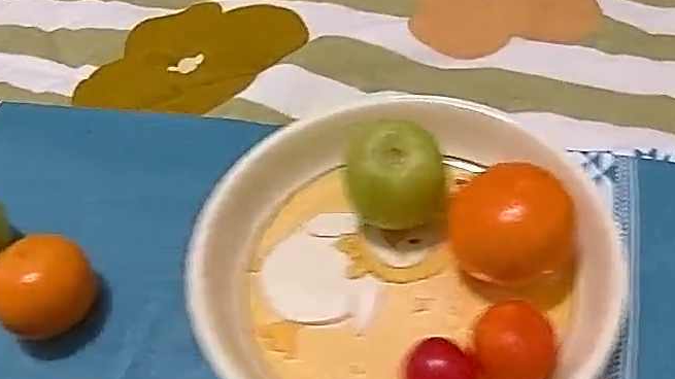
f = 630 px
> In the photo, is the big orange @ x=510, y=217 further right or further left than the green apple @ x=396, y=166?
Right.
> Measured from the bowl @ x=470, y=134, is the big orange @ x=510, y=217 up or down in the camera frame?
Down.
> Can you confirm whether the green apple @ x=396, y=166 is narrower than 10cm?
Yes.
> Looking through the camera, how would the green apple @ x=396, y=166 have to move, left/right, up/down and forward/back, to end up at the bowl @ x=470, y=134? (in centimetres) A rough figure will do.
5cm to the right / 2cm up / 4cm forward.
